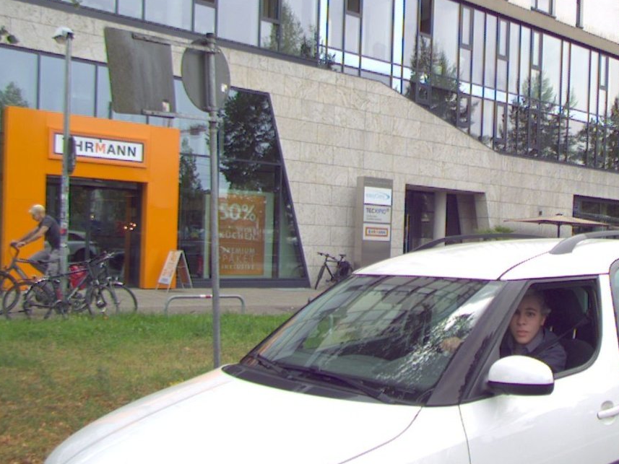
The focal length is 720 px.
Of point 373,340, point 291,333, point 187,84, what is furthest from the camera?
point 187,84

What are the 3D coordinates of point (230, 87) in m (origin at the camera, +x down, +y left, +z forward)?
(-1.23, 0.67, 6.57)

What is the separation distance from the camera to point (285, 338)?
375 cm

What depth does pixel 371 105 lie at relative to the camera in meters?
23.2

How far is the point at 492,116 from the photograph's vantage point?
2676 cm

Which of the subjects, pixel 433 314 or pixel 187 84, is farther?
pixel 187 84

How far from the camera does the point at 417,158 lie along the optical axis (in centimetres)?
2426

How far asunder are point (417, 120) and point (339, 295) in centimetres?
2114

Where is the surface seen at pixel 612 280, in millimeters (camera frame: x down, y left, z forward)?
(221, -1441, 3262)

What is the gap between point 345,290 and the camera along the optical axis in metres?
3.83

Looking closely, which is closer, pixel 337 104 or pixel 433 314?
pixel 433 314

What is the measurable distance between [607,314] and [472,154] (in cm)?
2318

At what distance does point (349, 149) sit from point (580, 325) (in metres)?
19.6

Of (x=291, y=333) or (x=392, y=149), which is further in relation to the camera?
(x=392, y=149)

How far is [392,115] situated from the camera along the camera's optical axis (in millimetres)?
23619

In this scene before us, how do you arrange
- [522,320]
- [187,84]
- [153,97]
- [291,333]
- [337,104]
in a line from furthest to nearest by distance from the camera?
1. [337,104]
2. [187,84]
3. [153,97]
4. [291,333]
5. [522,320]

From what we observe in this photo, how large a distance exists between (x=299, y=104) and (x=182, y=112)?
16.0m

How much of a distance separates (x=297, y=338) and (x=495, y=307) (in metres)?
1.21

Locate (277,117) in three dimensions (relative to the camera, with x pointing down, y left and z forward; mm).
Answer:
(-3210, 859, 21274)

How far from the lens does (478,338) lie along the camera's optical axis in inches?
159

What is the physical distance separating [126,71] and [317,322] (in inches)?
105

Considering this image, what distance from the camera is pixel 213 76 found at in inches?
247

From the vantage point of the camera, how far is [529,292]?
11.1 feet
